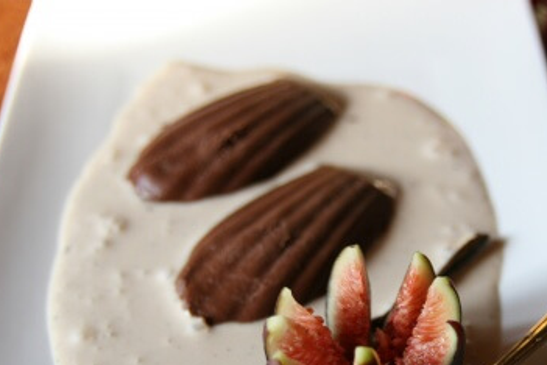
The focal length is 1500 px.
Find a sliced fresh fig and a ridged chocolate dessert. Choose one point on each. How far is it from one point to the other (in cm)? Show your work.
Sliced fresh fig: pixel (354, 362), depth: about 39.4 cm
Ridged chocolate dessert: pixel (282, 244), depth: about 44.6 cm
Difference in the image plane: about 3.9 cm
Depth difference = 44.6 - 39.4 = 5.2 cm
Total distance = sqrt(difference in the image plane^2 + depth difference^2) = sqrt(3.9^2 + 5.2^2) = 6.5 cm
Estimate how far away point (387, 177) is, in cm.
47.6
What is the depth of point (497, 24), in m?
0.509
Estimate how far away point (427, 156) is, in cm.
48.1
